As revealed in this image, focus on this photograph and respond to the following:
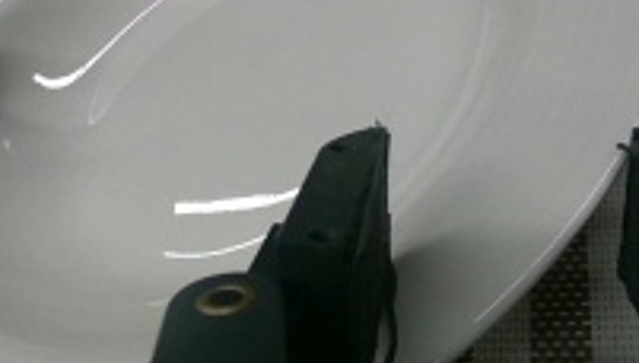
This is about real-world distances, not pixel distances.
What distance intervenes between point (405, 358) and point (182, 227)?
0.320 ft

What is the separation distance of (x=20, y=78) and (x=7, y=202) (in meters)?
0.043

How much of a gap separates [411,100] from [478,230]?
70 mm

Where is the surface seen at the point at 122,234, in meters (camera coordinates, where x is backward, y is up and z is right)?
(-0.177, -0.012, -0.045)

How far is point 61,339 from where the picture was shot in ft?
0.442

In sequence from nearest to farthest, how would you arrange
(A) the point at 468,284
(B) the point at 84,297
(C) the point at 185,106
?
(A) the point at 468,284 < (B) the point at 84,297 < (C) the point at 185,106

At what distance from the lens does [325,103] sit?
0.566 feet

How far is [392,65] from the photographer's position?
0.551 feet

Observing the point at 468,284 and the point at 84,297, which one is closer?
the point at 468,284

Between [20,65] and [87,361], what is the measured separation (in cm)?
11.7

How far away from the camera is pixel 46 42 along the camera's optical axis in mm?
216

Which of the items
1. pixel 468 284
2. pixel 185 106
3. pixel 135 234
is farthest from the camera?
pixel 185 106

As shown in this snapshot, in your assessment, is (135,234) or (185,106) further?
(185,106)

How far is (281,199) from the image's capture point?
165 millimetres

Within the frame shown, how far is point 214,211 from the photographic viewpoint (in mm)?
172

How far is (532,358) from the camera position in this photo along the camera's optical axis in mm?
126

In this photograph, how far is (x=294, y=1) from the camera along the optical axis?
0.196 meters

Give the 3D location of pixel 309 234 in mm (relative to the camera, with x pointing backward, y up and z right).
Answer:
(-76, -5, -1)

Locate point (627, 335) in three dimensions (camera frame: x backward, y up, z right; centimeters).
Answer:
(-12.0, -2.8, 5.6)

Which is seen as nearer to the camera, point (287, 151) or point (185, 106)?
point (287, 151)

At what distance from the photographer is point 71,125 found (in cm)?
20.4

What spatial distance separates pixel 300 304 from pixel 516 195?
1.43 inches

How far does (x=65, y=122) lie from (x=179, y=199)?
0.048 meters
